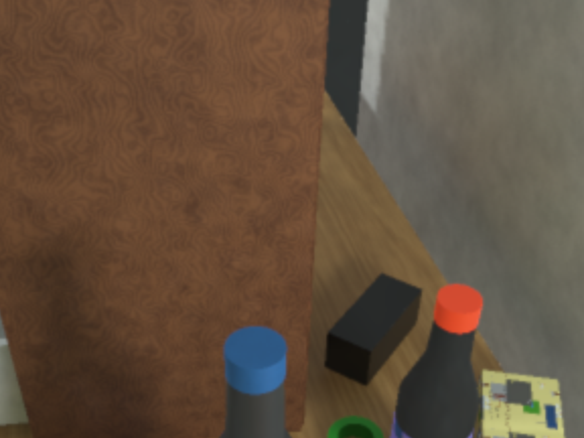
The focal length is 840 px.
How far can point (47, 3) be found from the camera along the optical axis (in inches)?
19.64

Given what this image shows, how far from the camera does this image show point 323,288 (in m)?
0.908

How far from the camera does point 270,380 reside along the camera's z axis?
0.396 meters

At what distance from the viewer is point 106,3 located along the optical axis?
503mm

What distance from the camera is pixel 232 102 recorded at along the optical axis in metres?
0.548

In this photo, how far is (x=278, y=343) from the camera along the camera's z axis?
40.4 centimetres

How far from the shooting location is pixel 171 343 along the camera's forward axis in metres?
0.661
